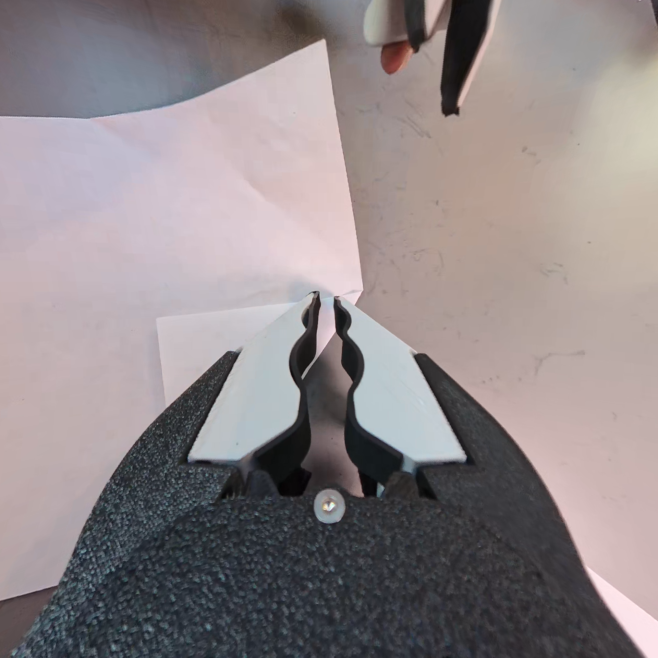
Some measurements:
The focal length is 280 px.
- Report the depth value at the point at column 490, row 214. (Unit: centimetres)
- 18.5 cm.
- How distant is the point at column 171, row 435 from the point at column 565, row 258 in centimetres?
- 24.8 cm.
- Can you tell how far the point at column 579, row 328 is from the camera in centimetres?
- 18.4 cm.
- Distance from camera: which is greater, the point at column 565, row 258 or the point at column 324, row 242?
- The point at column 565, row 258.
